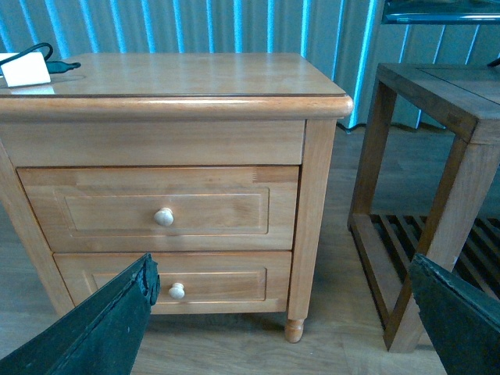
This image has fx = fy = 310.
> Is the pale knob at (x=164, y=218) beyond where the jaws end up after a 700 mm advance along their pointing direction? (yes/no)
No
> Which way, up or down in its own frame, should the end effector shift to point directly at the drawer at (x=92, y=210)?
To aim directly at the drawer at (x=92, y=210), the end effector must shift, in its own frame, down.
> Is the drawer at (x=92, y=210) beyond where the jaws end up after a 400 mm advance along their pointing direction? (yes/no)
No
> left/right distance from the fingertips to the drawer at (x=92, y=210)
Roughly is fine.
Probably 232 mm left.
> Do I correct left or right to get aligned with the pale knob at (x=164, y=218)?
My answer: left.
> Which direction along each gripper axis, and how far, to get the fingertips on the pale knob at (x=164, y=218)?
Go 126 mm left, 174 mm down and 272 mm forward.
